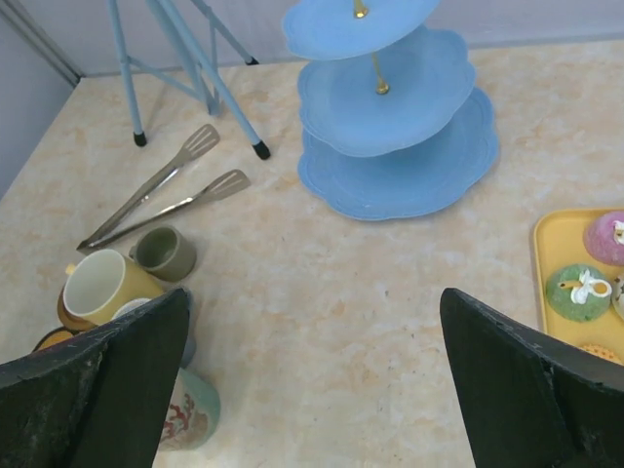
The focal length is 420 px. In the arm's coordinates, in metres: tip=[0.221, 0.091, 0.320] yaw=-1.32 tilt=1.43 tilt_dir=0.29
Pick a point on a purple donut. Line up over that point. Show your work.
Purple donut: at (615, 236)
Going straight down, the gripper lands at: (406, 424)
Offset right in the picture ≈ 0.223 m
Offset up in the picture ≈ 0.154 m
Picture right, in the arm's axes = (cos(yaw), sin(yaw)) = (cos(-1.32), sin(-1.32)) = (0.248, -0.969)
Picture up, in the arm's axes = (-sin(yaw), cos(yaw)) = (0.969, 0.248)
Move = offset right · picture right + offset up · picture up = 0.223 · (0.248, -0.969) + 0.154 · (0.969, 0.248) = (0.205, -0.178) m
Target = tip + move = (0.221, 0.091) + (0.205, -0.178) = (0.426, -0.087) m
Length of the move = √(0.205² + (-0.178)²) = 0.271 m
Lined up to begin with (within 0.02 m)? 0.271 ≥ 0.02, so no
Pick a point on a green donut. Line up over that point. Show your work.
Green donut: at (581, 312)
Going straight down, the gripper lands at: (406, 424)
Offset right in the picture ≈ 0.175 m
Offset up in the picture ≈ 0.085 m
Picture right, in the arm's axes = (cos(yaw), sin(yaw)) = (cos(-1.32), sin(-1.32)) = (0.248, -0.969)
Picture up, in the arm's axes = (-sin(yaw), cos(yaw)) = (0.969, 0.248)
Move = offset right · picture right + offset up · picture up = 0.175 · (0.248, -0.969) + 0.085 · (0.969, 0.248) = (0.126, -0.148) m
Target = tip + move = (0.221, 0.091) + (0.126, -0.148) = (0.347, -0.057) m
Length of the move = √(0.126² + (-0.148)²) = 0.194 m
Lined up to begin with (within 0.02 m)? 0.194 ≥ 0.02, so no
